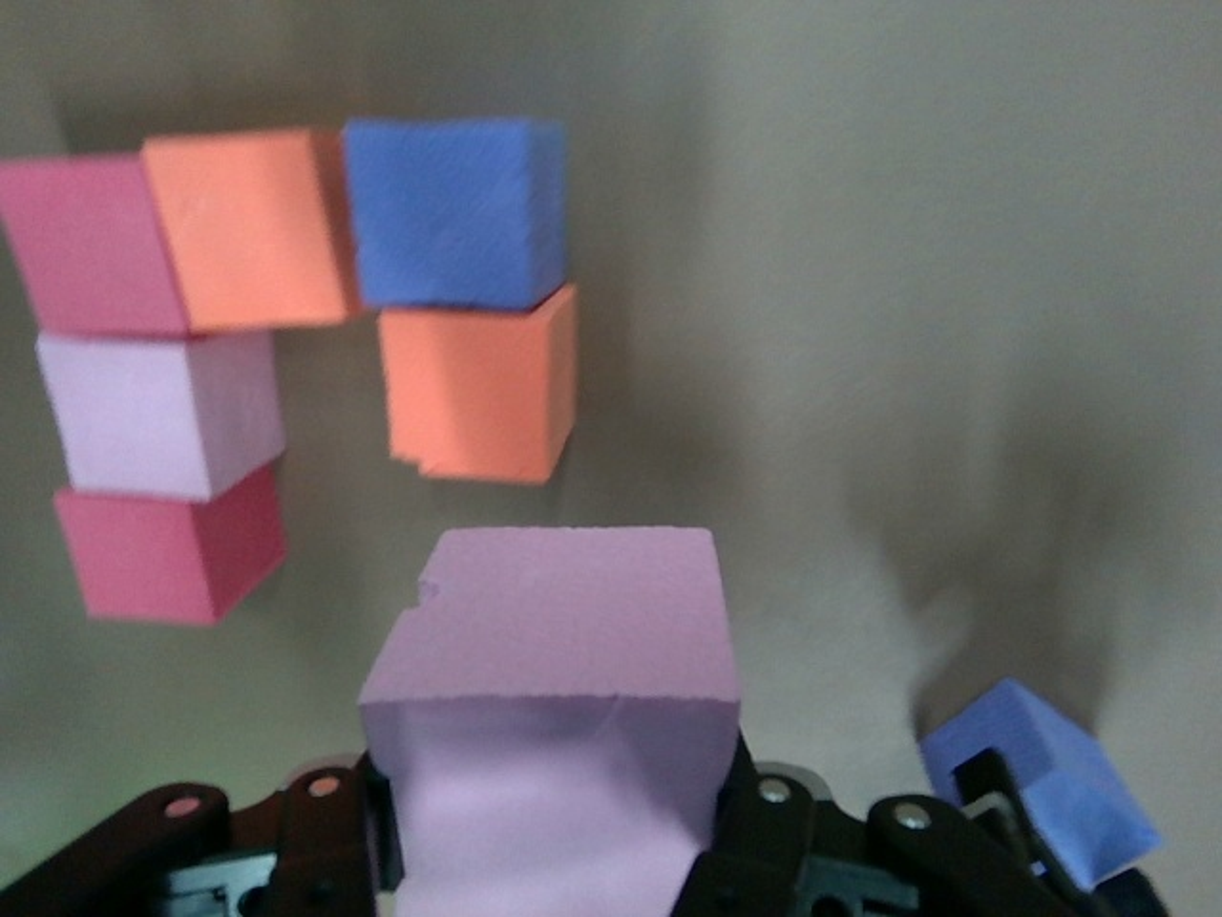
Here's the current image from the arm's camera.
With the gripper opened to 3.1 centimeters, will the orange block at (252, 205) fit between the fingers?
nope
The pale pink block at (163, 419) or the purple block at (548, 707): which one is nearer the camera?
the purple block
